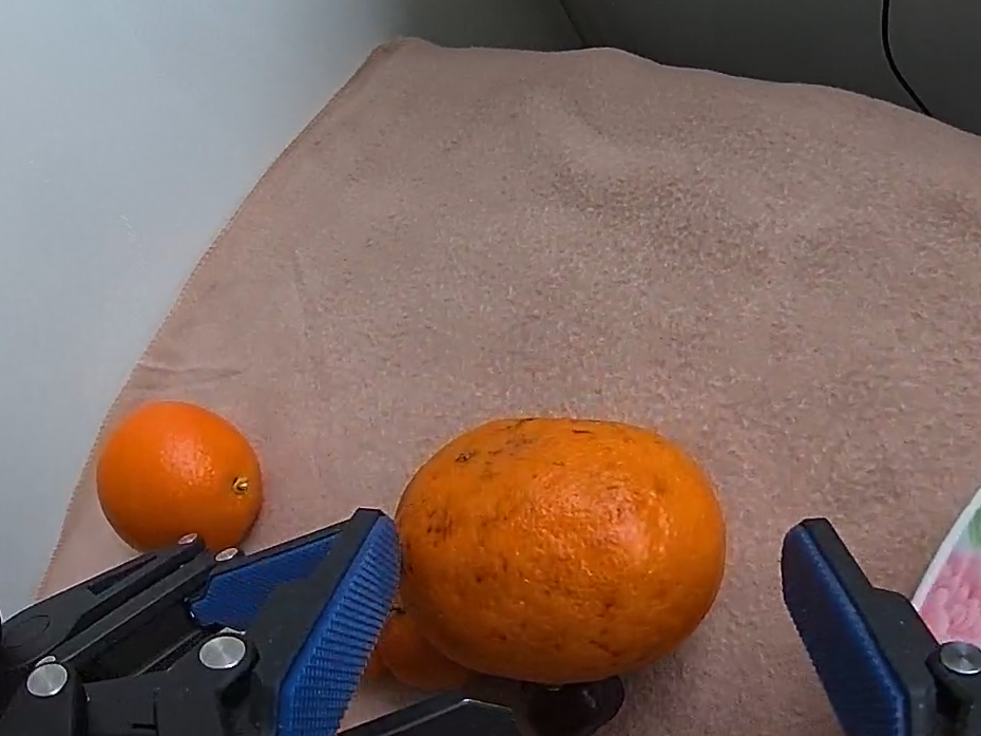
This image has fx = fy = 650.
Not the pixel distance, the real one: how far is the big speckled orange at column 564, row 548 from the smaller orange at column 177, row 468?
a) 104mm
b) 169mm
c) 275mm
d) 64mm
b
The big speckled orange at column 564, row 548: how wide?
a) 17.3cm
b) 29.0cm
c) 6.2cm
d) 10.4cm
c
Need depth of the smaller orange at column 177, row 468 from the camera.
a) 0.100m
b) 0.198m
b
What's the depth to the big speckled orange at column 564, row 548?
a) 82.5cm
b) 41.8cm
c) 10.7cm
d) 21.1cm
c
